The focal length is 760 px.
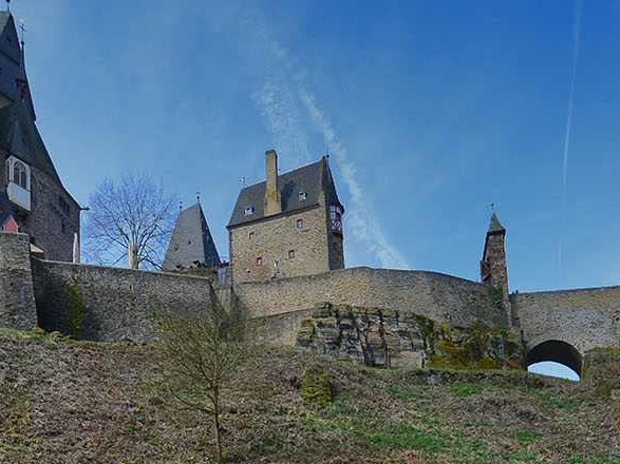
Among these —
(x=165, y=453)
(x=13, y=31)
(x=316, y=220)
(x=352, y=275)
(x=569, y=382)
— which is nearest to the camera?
(x=165, y=453)

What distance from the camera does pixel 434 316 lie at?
119 ft

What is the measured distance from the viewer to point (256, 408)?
23658 millimetres

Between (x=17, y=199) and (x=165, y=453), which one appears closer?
(x=165, y=453)

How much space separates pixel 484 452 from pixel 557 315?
17769 millimetres

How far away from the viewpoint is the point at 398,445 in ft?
74.0

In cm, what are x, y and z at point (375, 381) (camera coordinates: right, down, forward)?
(239, 562, 2813)

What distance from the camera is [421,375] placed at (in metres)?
29.5

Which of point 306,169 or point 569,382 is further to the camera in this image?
point 306,169

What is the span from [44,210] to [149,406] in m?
25.7

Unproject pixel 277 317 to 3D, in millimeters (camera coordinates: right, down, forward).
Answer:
(-1517, 3934, 33842)

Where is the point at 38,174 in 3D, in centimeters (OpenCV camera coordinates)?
(-1599, -326, 4440)

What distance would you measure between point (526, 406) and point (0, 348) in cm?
1801

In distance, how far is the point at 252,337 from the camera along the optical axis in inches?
1318

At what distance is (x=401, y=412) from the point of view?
25.5 meters

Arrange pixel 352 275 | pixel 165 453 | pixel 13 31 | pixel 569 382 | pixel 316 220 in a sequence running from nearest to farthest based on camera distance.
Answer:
pixel 165 453
pixel 569 382
pixel 352 275
pixel 316 220
pixel 13 31

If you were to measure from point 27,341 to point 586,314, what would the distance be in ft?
88.0

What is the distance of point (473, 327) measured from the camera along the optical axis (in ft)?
120

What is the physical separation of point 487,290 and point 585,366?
6.60 metres

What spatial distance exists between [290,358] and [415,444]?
24.5 feet

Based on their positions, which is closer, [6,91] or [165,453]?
[165,453]

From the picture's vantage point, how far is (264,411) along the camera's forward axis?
77.1 ft

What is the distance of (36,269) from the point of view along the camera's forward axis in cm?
3094
